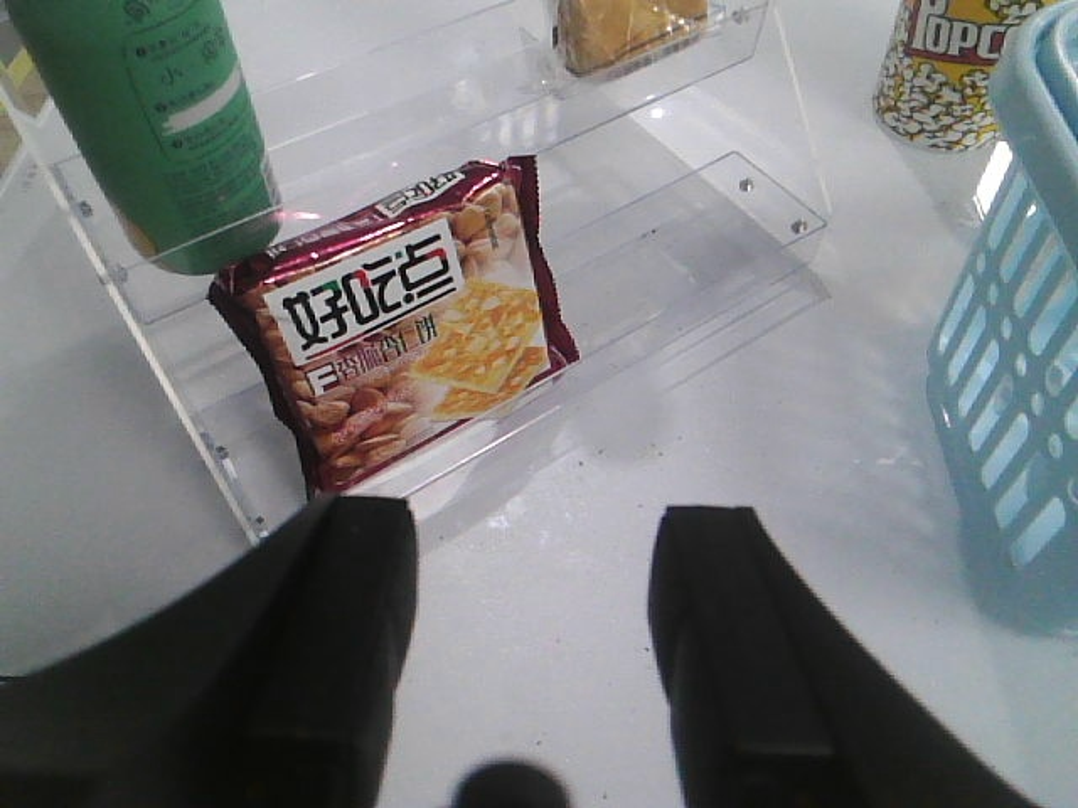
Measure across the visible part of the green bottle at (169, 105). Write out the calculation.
Physical span ≈ 6.5 cm
Edges: (82, 151), (240, 69)
Span in the image = sqrt((240 - 82)^2 + (151 - 69)^2) = 178 px
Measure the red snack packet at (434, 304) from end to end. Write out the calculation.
Physical span ≈ 13.5 cm
Edges: (269, 387), (541, 251)
Span in the image = sqrt((541 - 269)^2 + (387 - 251)^2) = 304 px
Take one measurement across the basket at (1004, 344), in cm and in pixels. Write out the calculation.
Physical span ≈ 23.7 cm
Edges: (1003, 58), (1003, 615)
Span in the image = 615 - 58 = 557 px
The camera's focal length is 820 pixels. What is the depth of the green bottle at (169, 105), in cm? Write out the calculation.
Depth = focal length * physical span / span in the image = 820 * 6.5 / 178 = 29.9 cm
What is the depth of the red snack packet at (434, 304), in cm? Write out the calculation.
Depth = focal length * physical span / span in the image = 820 * 13.5 / 304 = 36.4 cm
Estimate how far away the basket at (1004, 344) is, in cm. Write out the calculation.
Depth = focal length * physical span / span in the image = 820 * 23.7 / 557 = 34.9 cm
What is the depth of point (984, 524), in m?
0.38
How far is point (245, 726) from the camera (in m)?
0.07
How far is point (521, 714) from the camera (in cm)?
34.4
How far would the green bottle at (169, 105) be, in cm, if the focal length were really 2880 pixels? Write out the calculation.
Depth = focal length * physical span / span in the image = 2880 * 6.5 / 178 = 105.2 cm
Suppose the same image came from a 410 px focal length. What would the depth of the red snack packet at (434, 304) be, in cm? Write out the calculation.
Depth = focal length * physical span / span in the image = 410 * 13.5 / 304 = 18.2 cm
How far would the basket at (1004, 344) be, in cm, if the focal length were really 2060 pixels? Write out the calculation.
Depth = focal length * physical span / span in the image = 2060 * 23.7 / 557 = 87.7 cm
